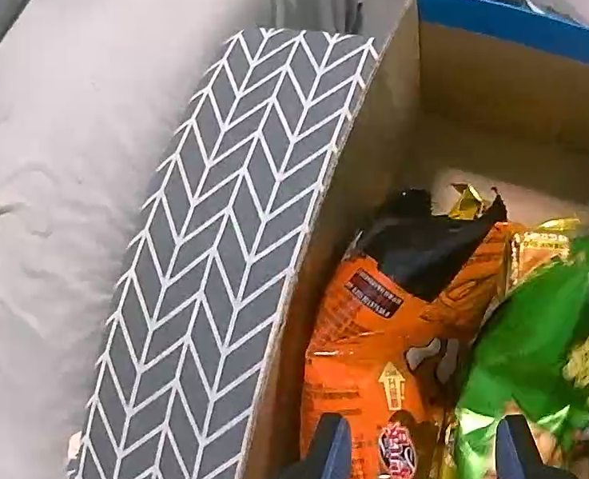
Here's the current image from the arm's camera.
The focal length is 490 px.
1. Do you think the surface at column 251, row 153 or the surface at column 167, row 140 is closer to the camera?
surface at column 251, row 153
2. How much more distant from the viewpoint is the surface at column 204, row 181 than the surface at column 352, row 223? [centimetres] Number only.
11
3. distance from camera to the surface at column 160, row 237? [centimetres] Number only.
31
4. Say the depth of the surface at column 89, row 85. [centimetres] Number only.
74
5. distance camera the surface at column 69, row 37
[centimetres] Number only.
81
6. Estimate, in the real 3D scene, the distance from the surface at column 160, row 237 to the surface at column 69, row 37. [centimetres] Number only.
72
